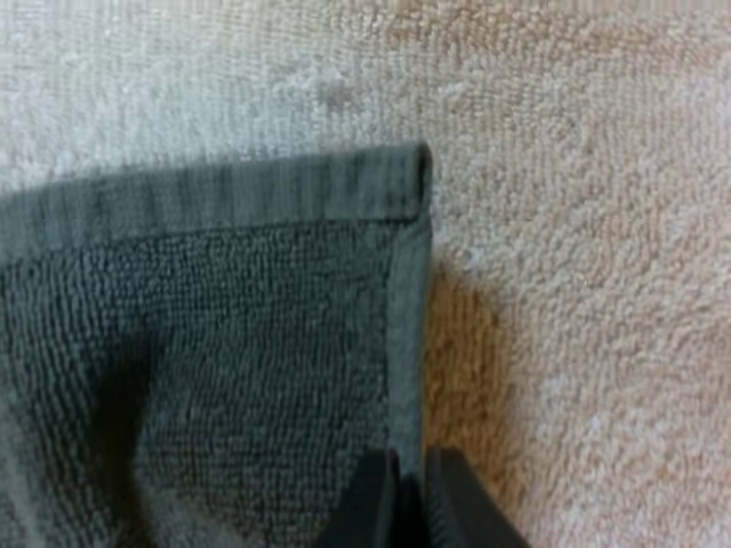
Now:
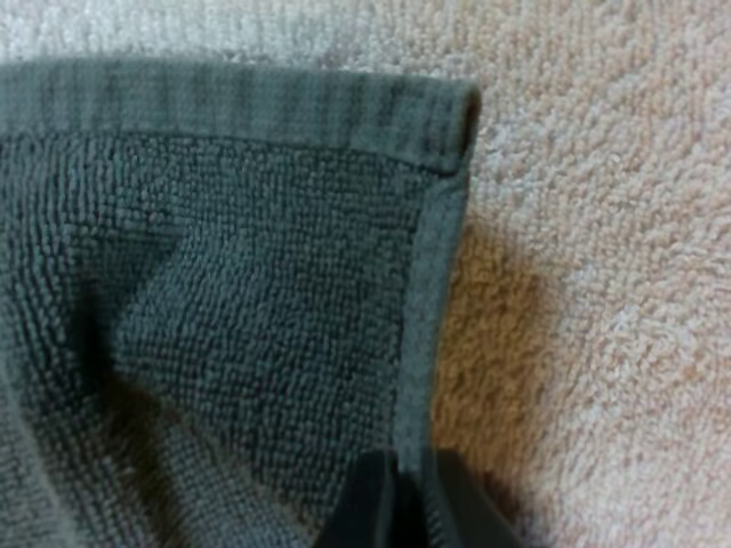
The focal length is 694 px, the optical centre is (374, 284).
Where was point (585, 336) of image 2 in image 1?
[561, 441]
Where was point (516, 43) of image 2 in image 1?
[485, 176]
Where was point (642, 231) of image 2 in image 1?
[608, 341]
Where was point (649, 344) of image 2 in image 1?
[621, 447]
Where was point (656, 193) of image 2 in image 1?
[619, 306]
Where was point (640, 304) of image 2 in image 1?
[610, 410]
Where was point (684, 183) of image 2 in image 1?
[644, 298]
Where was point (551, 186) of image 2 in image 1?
[522, 302]
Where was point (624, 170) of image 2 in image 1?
[588, 287]
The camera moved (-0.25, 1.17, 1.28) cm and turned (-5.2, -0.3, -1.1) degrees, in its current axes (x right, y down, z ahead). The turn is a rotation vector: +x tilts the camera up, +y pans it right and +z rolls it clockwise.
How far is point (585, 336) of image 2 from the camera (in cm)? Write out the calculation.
In image 1: (561, 441)
Lens distortion: small
With the camera's turn undone = (561, 441) rotated by (5.2, 0.3, 1.1) degrees = (559, 380)
Shift in y = 380 - 336 = 44 px
Pixels from centre = 380 - 284 = 96 px
Depth = (focal length * move down - pixels from centre * move ahead) / shift = (694 * 1.17 - 96 * 1.28) / 44 = (811.98 - 122.88) / 44 = 689.1 / 44 = 15.7 cm
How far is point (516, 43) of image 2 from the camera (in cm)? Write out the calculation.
In image 1: (485, 176)
Lens distortion: small
With the camera's turn undone = (485, 176) rotated by (5.2, 0.3, 1.1) degrees = (494, 113)
Shift in y = 113 - 43 = 70 px
Pixels from centre = 113 - 284 = -171 px
Depth = (focal length * move down - pixels from centre * move ahead) / shift = (694 * 1.17 - (-171) * 1.28) / 70 = (811.98 - (-218.88)) / 70 = 1030.86 / 70 = 14.7 cm
